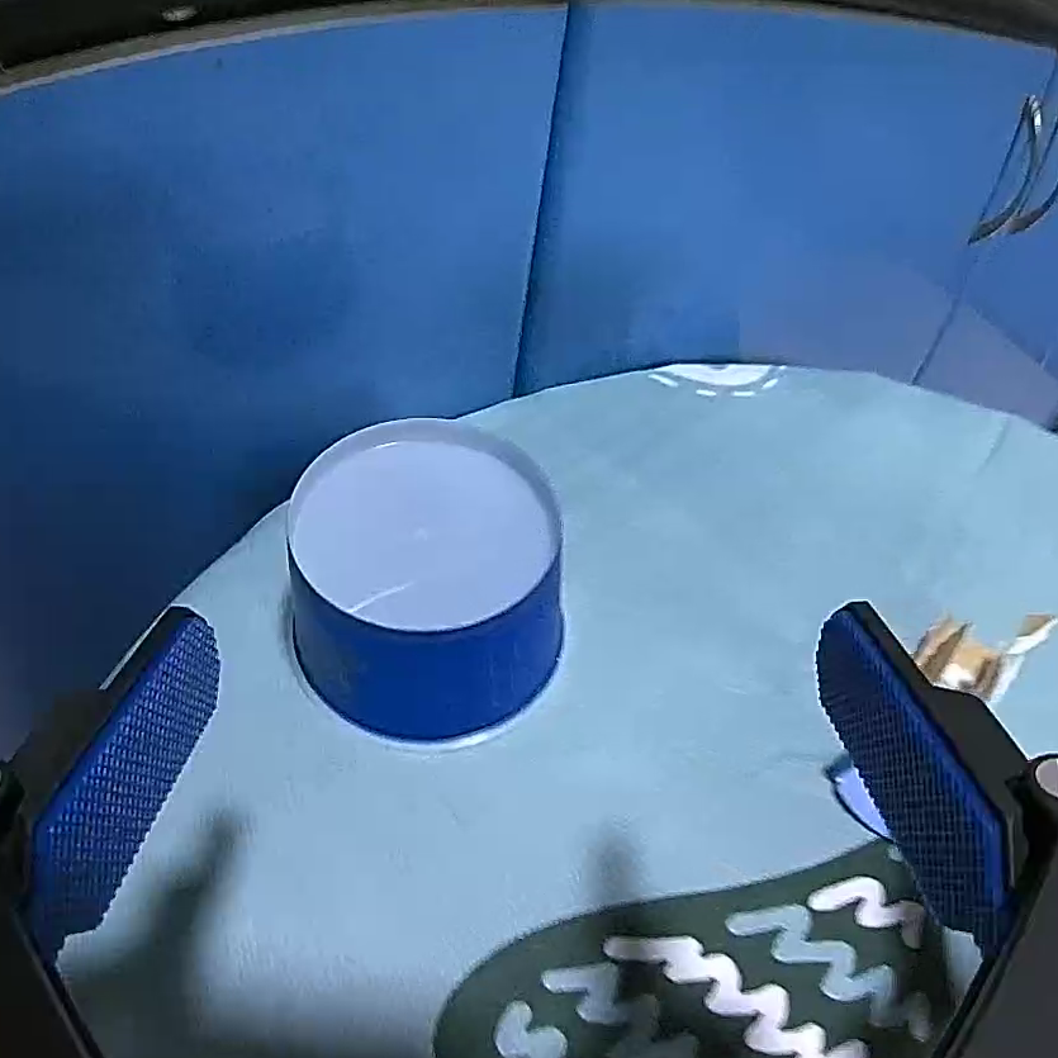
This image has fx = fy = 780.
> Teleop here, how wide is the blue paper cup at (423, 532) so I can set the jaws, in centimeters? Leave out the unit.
6.5
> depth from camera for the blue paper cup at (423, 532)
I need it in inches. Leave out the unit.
7.5
